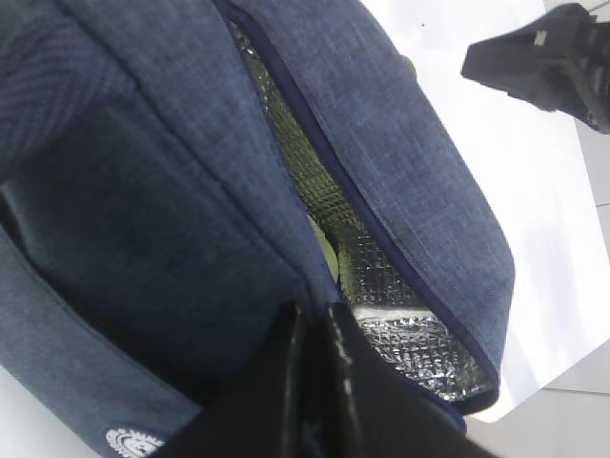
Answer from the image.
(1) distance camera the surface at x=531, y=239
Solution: 56.8 cm
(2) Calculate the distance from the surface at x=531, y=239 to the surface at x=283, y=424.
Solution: 56.9 cm
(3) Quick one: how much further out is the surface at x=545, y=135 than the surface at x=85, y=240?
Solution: 50.0 cm
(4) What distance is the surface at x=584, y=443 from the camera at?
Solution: 106.3 cm
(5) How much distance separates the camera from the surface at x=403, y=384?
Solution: 8.0 cm
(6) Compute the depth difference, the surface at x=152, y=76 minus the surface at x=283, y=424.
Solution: 2.8 cm
